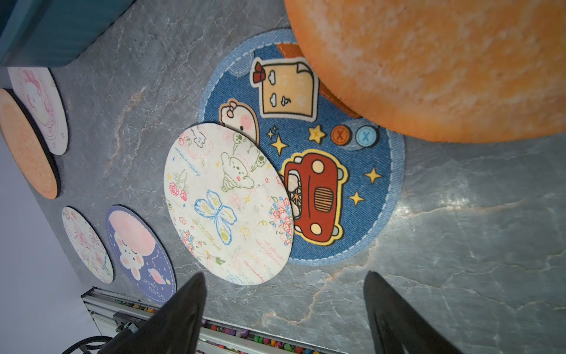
With the gripper held still, toward which side of the image should the blue-orange cat coaster at pixel x=337, y=157 be moved to come in line with it?
Options: left | right
-> left
Can you tell me if the orange coaster at pixel x=455, y=70 is right or left of the blue-orange cat coaster at pixel x=337, y=157 in this shot?
Options: right | left
-> right
Using the blue-orange cat coaster at pixel x=337, y=157 as the origin, is the orange coaster at pixel x=455, y=70 up or down along the image's vertical axis?
Options: up | down
-> up
